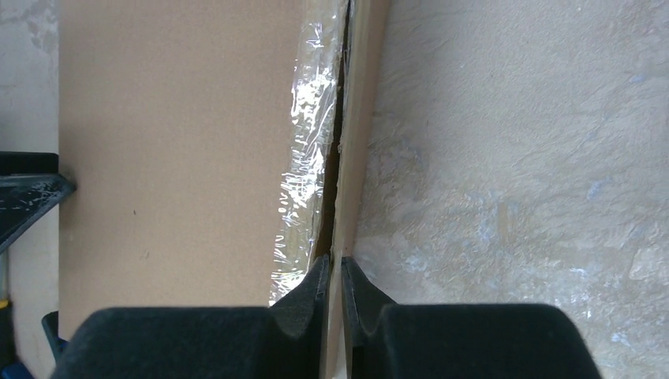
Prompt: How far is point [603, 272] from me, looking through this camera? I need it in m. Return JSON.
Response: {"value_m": 0.167}

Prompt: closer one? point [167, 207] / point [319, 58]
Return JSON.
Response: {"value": "point [319, 58]"}

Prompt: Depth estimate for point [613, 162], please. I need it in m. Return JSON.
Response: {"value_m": 0.161}

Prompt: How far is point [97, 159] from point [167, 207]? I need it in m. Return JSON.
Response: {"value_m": 0.058}

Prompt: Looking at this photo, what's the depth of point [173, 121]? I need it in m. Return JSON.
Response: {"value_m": 0.177}

